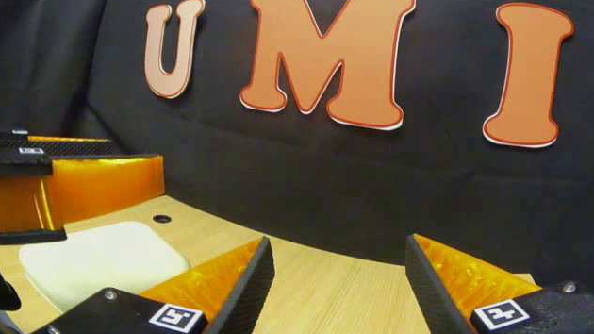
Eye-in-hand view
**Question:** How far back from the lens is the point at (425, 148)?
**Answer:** It's about 53.6 centimetres away.

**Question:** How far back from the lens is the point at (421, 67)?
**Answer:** It's about 48.4 centimetres away.

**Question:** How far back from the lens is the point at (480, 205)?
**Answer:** It's about 53.3 centimetres away.

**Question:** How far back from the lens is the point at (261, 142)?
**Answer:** It's about 68.9 centimetres away.

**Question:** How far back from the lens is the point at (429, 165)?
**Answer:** It's about 54.6 centimetres away.

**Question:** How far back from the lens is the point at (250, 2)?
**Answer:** It's about 59.3 centimetres away.

